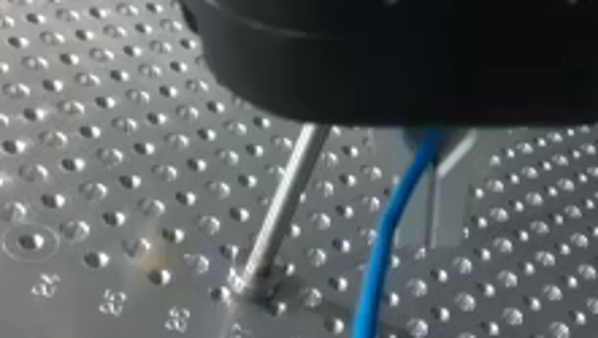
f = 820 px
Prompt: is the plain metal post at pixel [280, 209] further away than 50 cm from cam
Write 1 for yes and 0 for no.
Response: 0

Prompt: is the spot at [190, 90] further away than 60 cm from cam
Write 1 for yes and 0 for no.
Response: 0

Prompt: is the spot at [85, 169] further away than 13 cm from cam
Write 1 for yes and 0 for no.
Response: 1

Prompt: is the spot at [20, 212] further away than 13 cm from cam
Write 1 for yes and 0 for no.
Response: 1

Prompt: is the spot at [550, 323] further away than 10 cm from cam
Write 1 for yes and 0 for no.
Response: 1

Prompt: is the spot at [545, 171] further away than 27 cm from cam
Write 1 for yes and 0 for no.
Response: 1

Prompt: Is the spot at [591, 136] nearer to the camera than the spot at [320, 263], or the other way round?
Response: the spot at [320, 263]

